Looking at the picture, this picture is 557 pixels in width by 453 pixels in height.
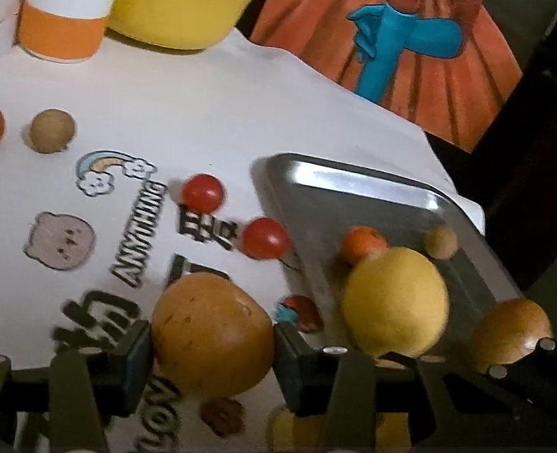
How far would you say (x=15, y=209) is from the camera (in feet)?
0.639

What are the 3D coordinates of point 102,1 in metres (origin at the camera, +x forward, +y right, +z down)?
(0.313, -0.139, -0.186)

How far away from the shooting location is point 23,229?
188 millimetres

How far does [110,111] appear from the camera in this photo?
304 mm

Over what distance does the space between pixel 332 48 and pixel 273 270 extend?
27.75 inches

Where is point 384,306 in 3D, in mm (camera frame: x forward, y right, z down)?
(206, 51, 37)

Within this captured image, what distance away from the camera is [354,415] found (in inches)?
2.97

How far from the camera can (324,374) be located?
112 mm

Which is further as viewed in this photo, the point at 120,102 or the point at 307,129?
the point at 307,129

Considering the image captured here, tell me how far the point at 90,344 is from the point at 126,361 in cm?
6.6

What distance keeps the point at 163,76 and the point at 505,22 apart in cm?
79.7

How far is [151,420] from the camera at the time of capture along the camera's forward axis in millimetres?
151

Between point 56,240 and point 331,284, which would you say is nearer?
point 56,240

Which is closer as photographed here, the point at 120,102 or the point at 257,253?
the point at 257,253

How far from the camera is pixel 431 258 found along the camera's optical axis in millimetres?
335

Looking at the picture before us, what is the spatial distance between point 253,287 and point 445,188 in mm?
334

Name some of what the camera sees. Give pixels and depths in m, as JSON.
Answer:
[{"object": "small orange fruit", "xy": [361, 243], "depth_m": 0.274}, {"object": "small tan ball", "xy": [441, 241], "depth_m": 0.326}, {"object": "large yellow fruit", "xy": [394, 303], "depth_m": 0.205}, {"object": "round tan-orange fruit", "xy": [210, 336], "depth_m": 0.130}, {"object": "metal tray", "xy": [364, 183], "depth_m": 0.365}, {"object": "brown nut-like fruit", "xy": [52, 131], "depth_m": 0.227}]

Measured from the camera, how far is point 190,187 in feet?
0.816
